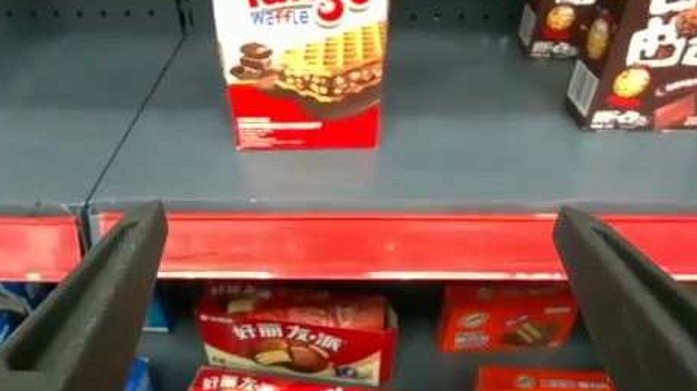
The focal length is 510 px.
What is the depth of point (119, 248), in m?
0.101
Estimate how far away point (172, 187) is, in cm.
31.2
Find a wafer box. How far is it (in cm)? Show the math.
Location: (305, 50)
Endpoints: (220, 53), (385, 53)
Apparent size = 385 − 220 = 165 px
Physical size ≈ 9.9 cm
Depth = focal length × physical size ÷ apparent size = 510 × 9.9 ÷ 165 = 30.6 cm
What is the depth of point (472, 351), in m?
0.699
